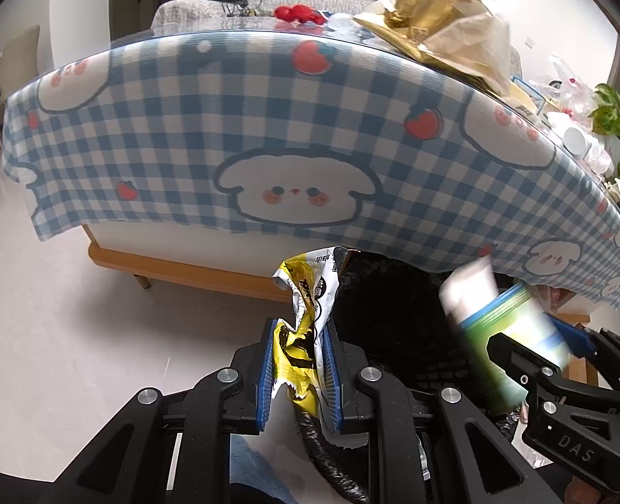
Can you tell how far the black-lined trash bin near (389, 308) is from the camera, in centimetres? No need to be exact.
About 34 centimetres
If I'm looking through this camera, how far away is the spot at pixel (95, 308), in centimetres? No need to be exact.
About 42 centimetres
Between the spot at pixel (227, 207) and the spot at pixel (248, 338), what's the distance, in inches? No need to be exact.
About 13 inches
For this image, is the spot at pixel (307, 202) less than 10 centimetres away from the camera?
No
